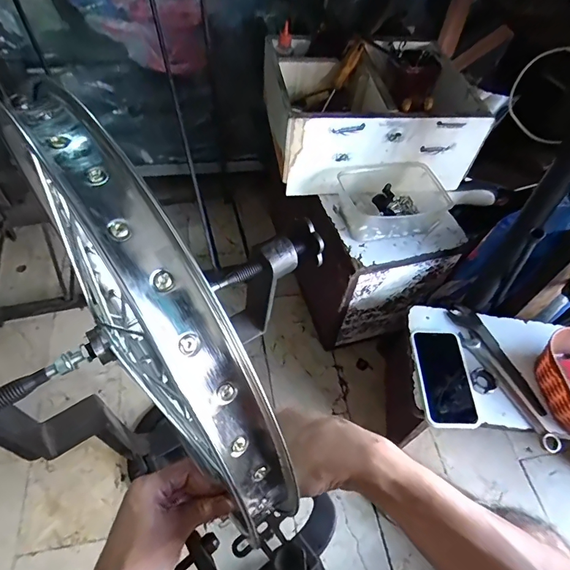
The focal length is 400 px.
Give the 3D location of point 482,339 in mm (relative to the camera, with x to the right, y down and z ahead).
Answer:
(322, 89, 660)

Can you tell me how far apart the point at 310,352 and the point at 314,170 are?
1.303 feet

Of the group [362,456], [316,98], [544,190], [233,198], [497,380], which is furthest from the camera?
[233,198]

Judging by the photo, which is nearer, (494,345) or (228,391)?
(228,391)

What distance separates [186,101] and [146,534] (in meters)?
0.944

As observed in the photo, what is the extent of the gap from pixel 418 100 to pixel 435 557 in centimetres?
78.3

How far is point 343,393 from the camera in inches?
33.45

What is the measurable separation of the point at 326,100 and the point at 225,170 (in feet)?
1.254

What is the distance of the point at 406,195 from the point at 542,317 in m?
0.344

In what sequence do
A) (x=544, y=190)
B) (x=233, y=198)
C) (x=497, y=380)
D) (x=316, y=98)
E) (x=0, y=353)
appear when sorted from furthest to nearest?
1. (x=233, y=198)
2. (x=0, y=353)
3. (x=316, y=98)
4. (x=497, y=380)
5. (x=544, y=190)

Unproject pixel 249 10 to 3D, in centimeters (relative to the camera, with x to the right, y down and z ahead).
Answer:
(-9.1, -71.3, 104.9)

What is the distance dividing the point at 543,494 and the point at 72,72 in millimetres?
1424

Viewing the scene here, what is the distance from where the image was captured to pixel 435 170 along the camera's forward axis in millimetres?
743

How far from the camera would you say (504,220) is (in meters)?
0.698

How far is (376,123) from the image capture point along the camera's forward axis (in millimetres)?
647

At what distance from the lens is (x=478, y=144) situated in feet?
2.302

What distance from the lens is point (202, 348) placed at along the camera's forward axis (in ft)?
0.690

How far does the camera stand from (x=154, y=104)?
1.014m

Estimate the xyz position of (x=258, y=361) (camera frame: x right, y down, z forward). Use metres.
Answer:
(-0.057, 0.166, 0.871)

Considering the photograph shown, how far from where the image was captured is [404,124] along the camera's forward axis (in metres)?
0.656

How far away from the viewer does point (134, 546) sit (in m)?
0.308

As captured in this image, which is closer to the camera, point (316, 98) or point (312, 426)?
point (312, 426)

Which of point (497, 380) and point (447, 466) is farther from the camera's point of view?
point (447, 466)
